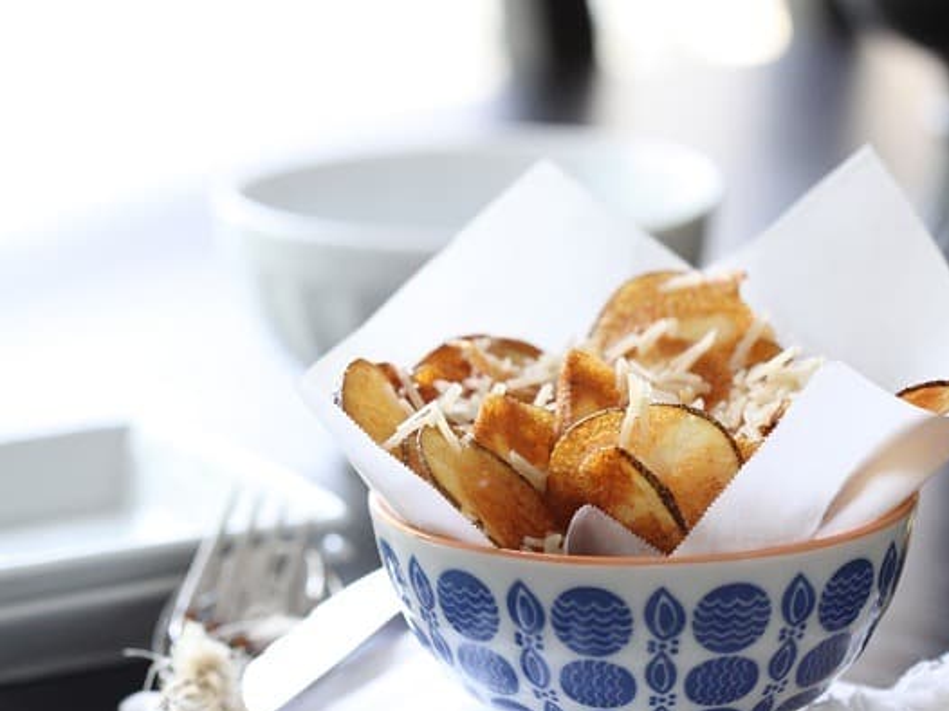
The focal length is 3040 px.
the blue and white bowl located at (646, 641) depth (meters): 0.617
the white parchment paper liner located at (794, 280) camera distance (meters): 0.717
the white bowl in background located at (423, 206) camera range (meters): 1.012
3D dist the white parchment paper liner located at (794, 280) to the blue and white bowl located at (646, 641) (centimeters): 13.2
